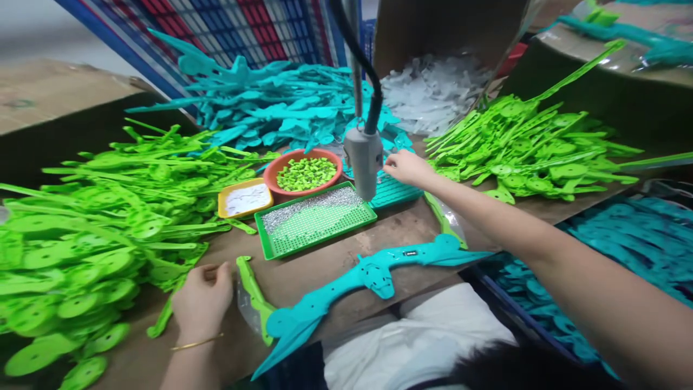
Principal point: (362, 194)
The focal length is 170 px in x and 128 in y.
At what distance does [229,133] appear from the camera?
1.705ft

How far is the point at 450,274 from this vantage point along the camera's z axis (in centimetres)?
32.0

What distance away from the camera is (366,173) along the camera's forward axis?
0.222m

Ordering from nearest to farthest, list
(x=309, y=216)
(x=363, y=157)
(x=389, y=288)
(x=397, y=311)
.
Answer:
(x=363, y=157)
(x=389, y=288)
(x=309, y=216)
(x=397, y=311)

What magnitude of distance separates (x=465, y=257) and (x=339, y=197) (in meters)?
0.304

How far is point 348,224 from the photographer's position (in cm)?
38.7

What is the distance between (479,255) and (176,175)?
0.716 metres

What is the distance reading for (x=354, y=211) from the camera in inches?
16.02

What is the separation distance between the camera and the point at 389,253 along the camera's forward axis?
329mm

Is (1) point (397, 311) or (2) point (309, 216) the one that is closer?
(2) point (309, 216)

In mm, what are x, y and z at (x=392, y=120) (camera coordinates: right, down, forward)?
(86, -284, 492)

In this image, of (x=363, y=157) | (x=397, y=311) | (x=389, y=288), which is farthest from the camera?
(x=397, y=311)

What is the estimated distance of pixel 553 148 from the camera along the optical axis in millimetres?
405

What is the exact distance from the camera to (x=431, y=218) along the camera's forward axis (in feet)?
1.292

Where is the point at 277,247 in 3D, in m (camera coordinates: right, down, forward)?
(-0.183, 0.152, 0.370)

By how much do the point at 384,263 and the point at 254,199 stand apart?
36.9 cm

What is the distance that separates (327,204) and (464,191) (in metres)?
0.293

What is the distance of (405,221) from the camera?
1.275 feet

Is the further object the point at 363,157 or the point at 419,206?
the point at 419,206

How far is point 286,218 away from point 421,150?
460 millimetres

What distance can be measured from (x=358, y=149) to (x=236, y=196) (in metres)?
0.421

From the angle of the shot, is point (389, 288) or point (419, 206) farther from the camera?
point (419, 206)

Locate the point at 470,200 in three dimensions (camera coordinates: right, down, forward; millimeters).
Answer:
(166, 11, 262)
